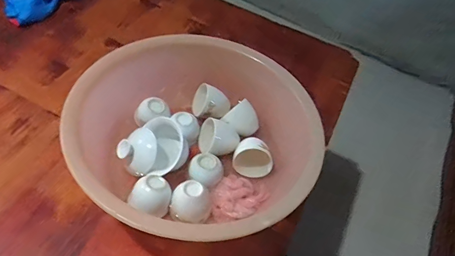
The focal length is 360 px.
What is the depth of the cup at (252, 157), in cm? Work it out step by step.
Edge pixels: (231, 160), (273, 160)
Physical size ≈ 6.2 cm
Apparent size = 273 − 231 = 42 px
Distance = focal length × physical size / apparent size = 360 × 6.2 / 42 = 53.1 cm
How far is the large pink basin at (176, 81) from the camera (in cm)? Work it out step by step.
Edge pixels: (59, 137), (323, 137)
Physical size ≈ 36.3 cm
Apparent size = 323 − 59 = 264 px
Distance = focal length × physical size / apparent size = 360 × 36.3 / 264 = 49.5 cm
